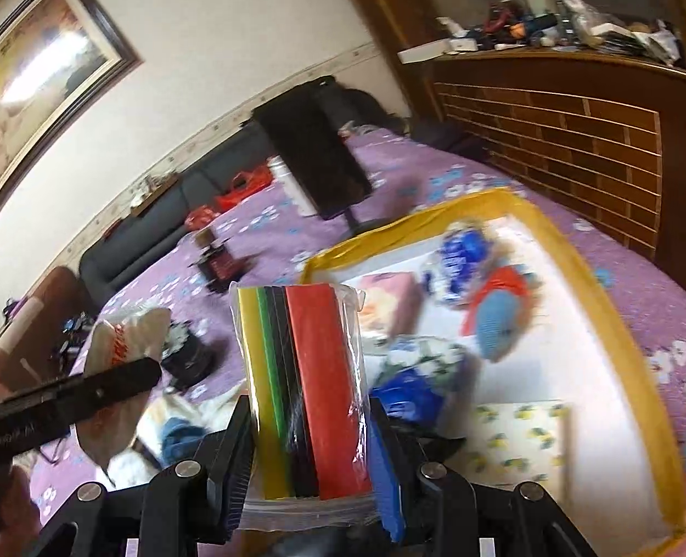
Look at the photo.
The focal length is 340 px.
Query: Estimate how far from the lens the lemon-print cloth at (520, 437) is.
Result: Approximately 143 mm.
Query: What depth would a depth sensor at the camera report for the point at (205, 139)?
Result: Approximately 1607 mm.
Query: How far into the scene is the point at (39, 327), counting from the camera?
Result: Approximately 1170 mm.
Query: What's farther from the viewpoint: the point at (211, 443) or the point at (229, 271)?
Result: The point at (229, 271).
Query: If you measured from the camera, would the point at (284, 88) or the point at (80, 403) be closer?
Result: The point at (80, 403).
